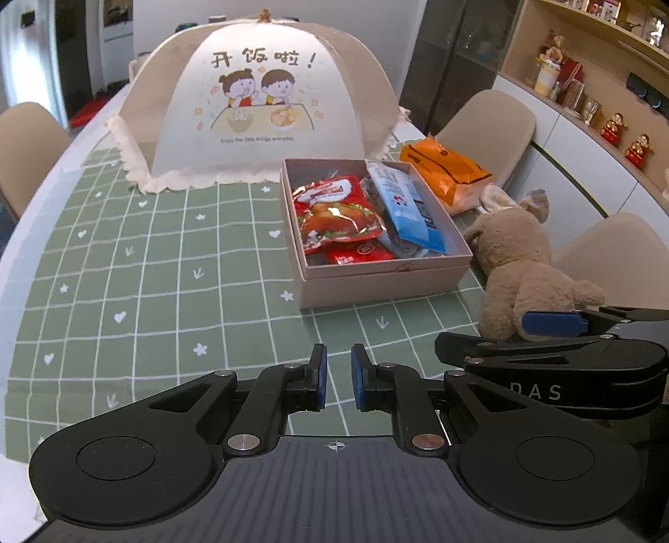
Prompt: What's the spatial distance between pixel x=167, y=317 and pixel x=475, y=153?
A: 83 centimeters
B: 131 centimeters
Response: B: 131 centimeters

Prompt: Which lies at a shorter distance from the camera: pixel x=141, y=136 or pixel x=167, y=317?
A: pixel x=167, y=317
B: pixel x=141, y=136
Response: A: pixel x=167, y=317

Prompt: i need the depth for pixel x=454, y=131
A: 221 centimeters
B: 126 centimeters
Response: B: 126 centimeters

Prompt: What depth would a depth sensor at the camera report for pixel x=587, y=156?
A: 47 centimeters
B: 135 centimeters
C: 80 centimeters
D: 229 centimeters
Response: C: 80 centimeters

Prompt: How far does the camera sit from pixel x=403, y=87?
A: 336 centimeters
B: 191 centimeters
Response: B: 191 centimeters

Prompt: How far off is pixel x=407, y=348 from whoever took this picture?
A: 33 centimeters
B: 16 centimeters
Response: A: 33 centimeters

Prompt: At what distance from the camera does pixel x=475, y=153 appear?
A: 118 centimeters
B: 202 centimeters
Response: A: 118 centimeters

